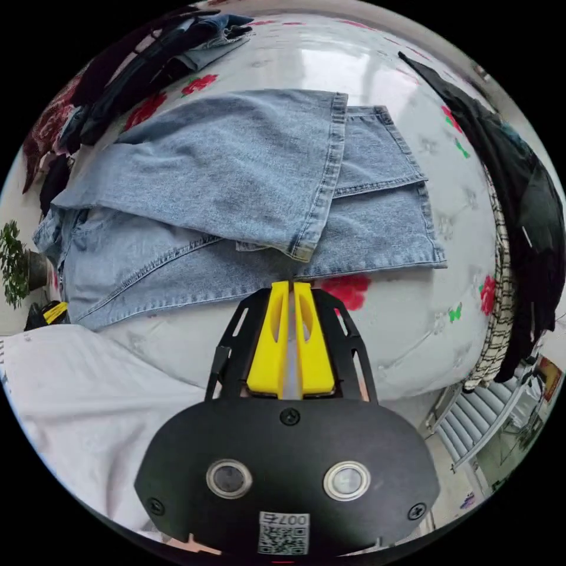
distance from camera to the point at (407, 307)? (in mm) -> about 160 millimeters
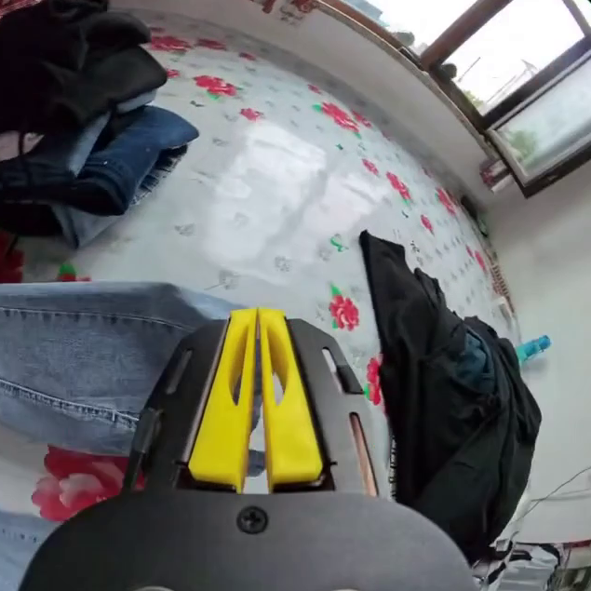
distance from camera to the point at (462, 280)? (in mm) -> about 1045 millimeters
